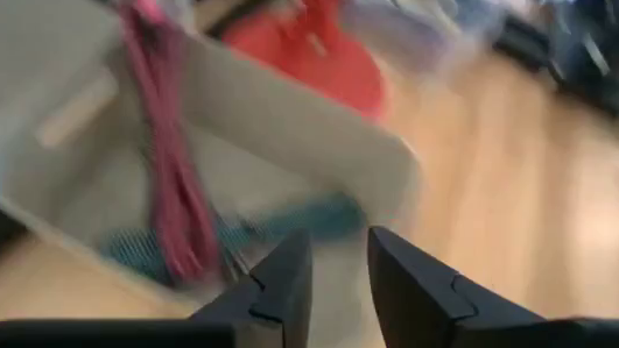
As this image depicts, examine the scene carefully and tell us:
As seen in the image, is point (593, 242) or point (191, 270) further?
point (593, 242)

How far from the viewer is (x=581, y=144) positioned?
0.41 m

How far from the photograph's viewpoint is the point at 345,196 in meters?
0.28

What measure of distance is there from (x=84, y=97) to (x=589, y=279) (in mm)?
397

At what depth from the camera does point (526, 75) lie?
44.9 centimetres

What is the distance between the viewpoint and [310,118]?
236 mm

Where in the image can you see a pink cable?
[166, 167]

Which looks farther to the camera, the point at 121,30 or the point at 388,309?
the point at 121,30

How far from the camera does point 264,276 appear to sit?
7.3 centimetres

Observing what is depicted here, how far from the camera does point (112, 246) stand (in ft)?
0.73

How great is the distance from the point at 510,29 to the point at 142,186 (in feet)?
1.49

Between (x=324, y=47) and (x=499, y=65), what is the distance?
0.27m

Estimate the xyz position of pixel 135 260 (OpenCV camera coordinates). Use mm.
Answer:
(-99, 49, 213)

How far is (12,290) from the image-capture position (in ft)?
0.68

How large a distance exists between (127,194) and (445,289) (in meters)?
0.23

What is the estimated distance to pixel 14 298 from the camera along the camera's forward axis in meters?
0.20

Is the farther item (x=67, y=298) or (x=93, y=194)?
(x=93, y=194)

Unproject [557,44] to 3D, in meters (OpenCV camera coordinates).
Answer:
(0.299, -0.156, 0.455)
